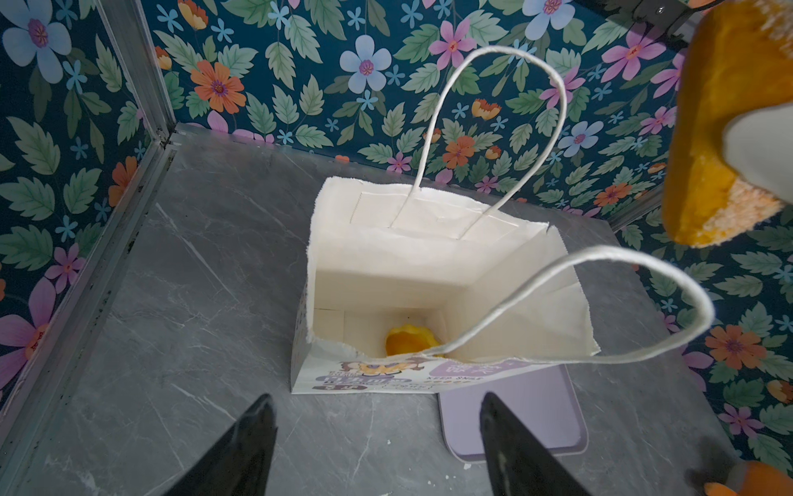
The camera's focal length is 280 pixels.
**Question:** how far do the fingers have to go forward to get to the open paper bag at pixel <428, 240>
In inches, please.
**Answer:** Approx. 7.0 inches

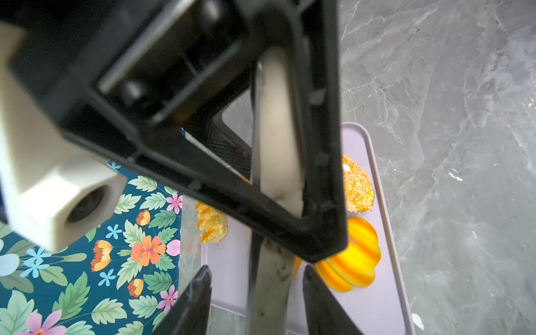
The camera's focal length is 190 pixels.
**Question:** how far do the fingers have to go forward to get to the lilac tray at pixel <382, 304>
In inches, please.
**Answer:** Approx. 2.6 inches

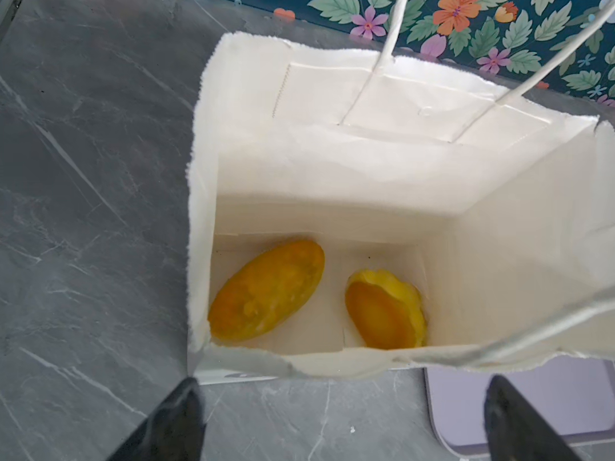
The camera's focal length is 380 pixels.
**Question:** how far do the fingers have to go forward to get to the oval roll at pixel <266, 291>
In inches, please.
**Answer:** Approx. 7.6 inches

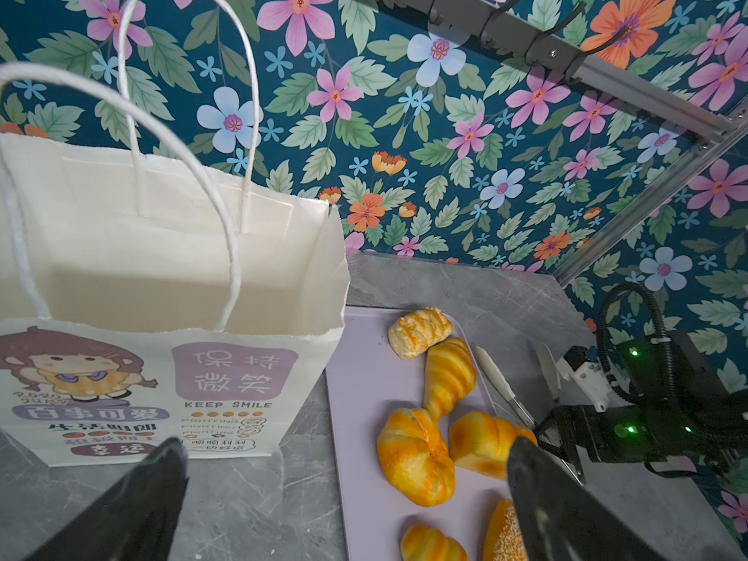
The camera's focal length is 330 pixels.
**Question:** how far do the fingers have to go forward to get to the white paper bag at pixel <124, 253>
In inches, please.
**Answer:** Approx. 7.8 inches

